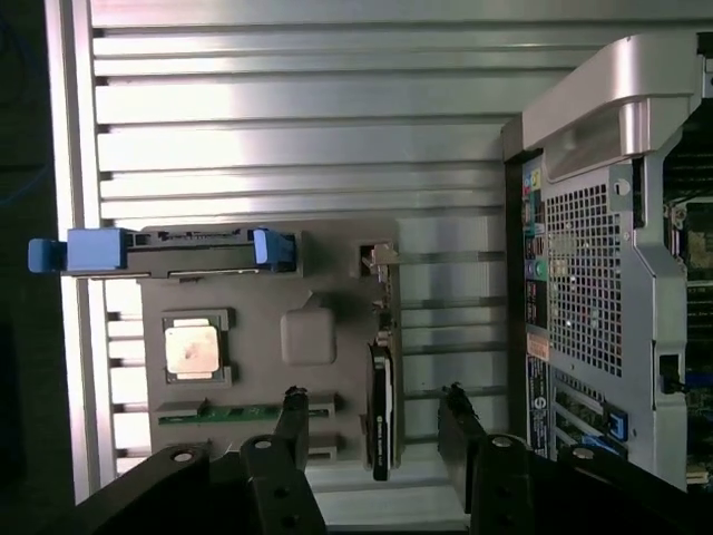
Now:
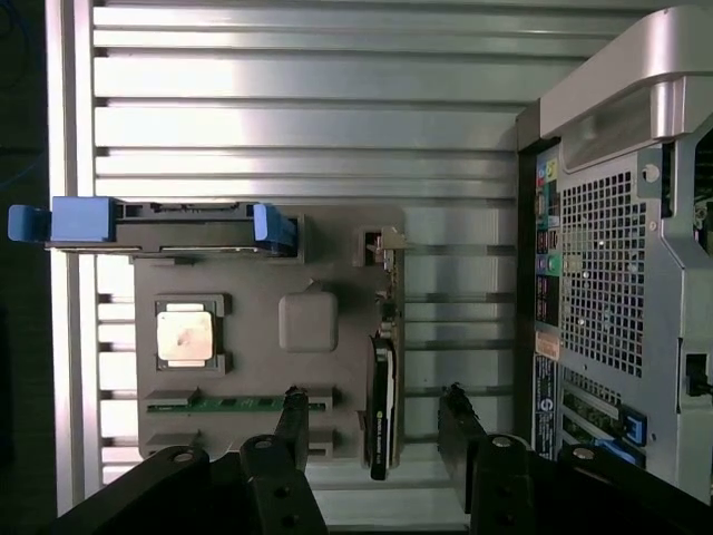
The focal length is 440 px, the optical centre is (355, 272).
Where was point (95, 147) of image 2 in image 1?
[99, 172]
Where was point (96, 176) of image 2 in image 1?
[101, 200]
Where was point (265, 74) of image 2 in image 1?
[261, 96]
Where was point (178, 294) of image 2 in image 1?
[184, 310]
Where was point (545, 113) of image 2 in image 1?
[527, 127]
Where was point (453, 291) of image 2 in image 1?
[448, 297]
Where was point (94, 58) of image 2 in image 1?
[95, 87]
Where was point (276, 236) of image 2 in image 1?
[276, 257]
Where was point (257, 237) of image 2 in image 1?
[258, 261]
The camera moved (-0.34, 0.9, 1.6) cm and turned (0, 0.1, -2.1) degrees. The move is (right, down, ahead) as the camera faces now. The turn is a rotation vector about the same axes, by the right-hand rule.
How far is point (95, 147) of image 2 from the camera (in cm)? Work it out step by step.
Same point in image 1: (99, 172)
Lens distortion: small
Without the rotation = (99, 172) rotated by (0, -0.1, 2.1) degrees = (102, 163)
Shift in y = 163 - 147 = 16 px
Pixels from centre = 163 - 272 = -109 px
Depth = (focal length × move down - pixels from centre × move ahead) / shift = (440 × 0.9 - (-109) × 1.6) / 16 = (396 - (-174.4)) / 16 = 570.4 / 16 = 35.6 cm
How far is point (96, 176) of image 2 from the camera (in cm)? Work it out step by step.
Same point in image 1: (101, 200)
Lens distortion: small
Without the rotation = (101, 200) rotated by (0, -0.1, 2.1) degrees = (103, 191)
Shift in y = 191 - 176 = 15 px
Pixels from centre = 191 - 272 = -81 px
Depth = (focal length × move down - pixels from centre × move ahead) / shift = (440 × 0.9 - (-81) × 1.6) / 15 = (396 - (-129.6)) / 15 = 525.6 / 15 = 35.0 cm
